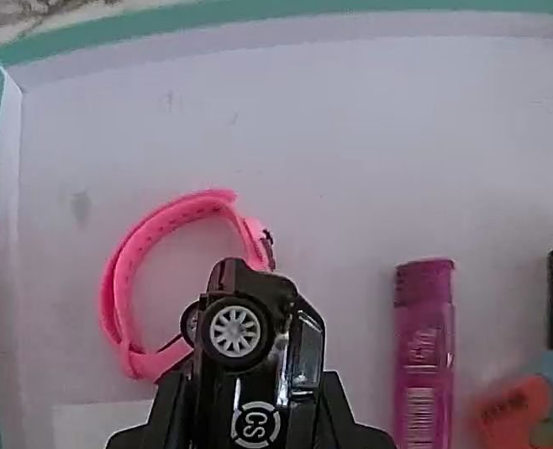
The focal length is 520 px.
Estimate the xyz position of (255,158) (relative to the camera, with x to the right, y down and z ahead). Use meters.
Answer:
(-0.008, -0.025, 0.191)

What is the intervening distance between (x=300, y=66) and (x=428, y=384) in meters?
0.13

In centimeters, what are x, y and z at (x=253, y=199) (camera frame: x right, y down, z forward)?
(-0.8, -0.9, 18.6)

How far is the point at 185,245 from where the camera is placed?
0.18 metres

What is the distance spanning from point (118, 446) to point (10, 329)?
104 millimetres

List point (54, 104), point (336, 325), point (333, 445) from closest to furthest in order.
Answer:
1. point (333, 445)
2. point (336, 325)
3. point (54, 104)

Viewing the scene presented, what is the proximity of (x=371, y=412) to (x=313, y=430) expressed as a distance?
70 mm

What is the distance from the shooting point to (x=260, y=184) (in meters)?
0.19

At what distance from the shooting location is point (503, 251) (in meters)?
0.18

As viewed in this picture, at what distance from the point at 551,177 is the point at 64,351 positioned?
0.662 ft

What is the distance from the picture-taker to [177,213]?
0.17 metres

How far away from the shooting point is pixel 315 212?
0.607 feet

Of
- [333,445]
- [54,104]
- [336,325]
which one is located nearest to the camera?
[333,445]

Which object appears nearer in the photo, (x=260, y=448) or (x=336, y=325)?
(x=260, y=448)

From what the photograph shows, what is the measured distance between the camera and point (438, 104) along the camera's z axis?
0.20 m

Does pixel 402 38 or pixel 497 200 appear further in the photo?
pixel 402 38

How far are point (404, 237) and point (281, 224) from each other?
0.148 ft

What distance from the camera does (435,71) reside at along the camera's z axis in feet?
0.68

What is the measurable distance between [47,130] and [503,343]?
0.20 m

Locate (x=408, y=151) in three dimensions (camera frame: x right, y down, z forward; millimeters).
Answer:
(51, -28, 194)

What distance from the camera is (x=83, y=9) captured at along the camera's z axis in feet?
0.71

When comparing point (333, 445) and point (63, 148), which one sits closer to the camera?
point (333, 445)

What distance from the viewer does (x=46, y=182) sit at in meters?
0.19
